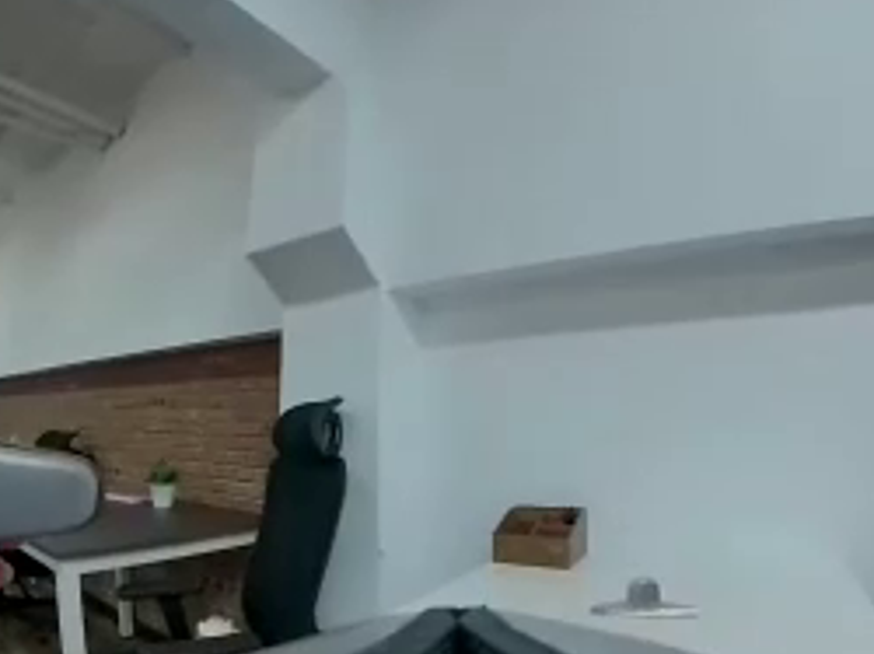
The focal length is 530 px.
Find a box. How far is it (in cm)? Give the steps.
Position in the image: (533, 533)
Edges: (494, 538), (585, 538)
Apparent size = 585 - 494 = 91 px
Physical size ~ 22.1 cm
Depth = focal length * physical size / apparent size = 530 * 22.1 / 91 = 128.7 cm
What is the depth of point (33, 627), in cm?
208.0
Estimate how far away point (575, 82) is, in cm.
131.7
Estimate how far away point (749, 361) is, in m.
1.185
